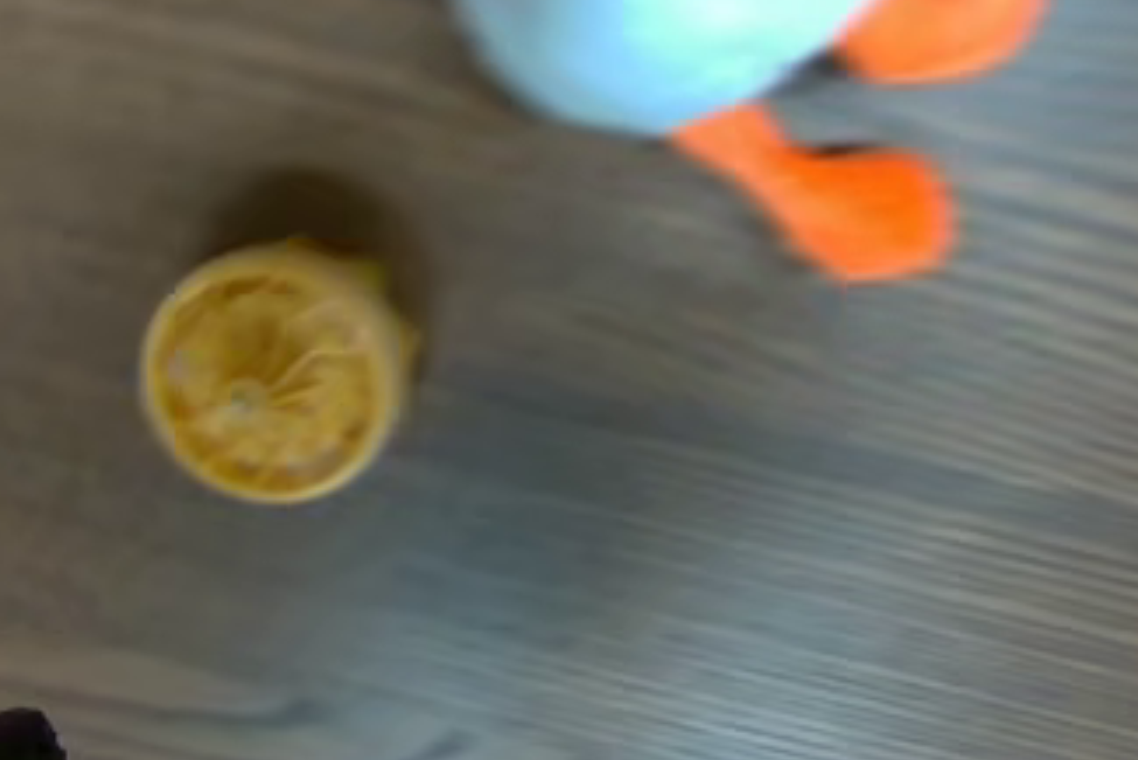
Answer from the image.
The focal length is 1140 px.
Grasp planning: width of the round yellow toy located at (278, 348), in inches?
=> Maybe 2.0 in.
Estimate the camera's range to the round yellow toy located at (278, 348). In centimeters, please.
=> 22.4 cm or so.
